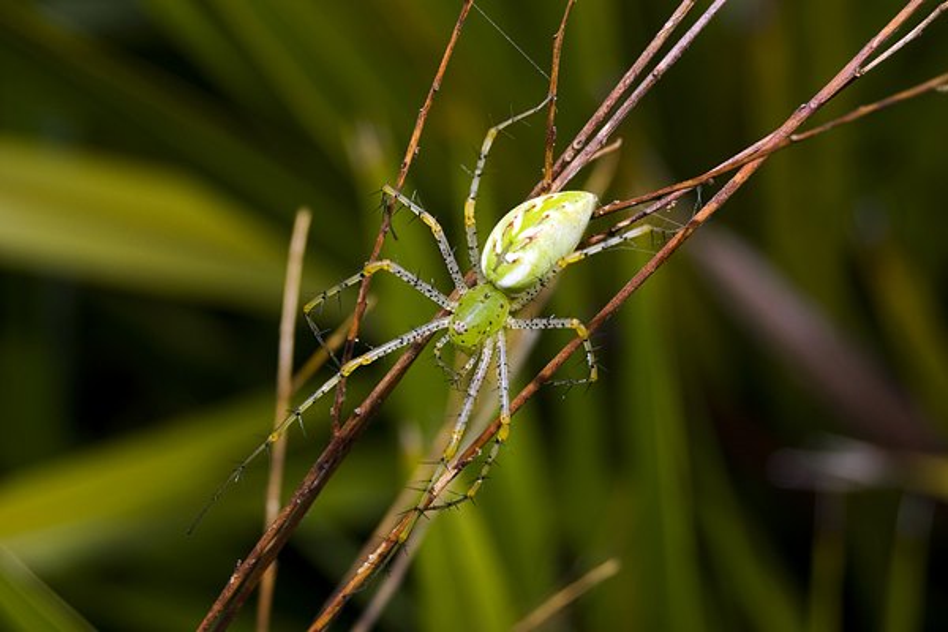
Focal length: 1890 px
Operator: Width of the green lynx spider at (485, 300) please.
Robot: 1.0 inches
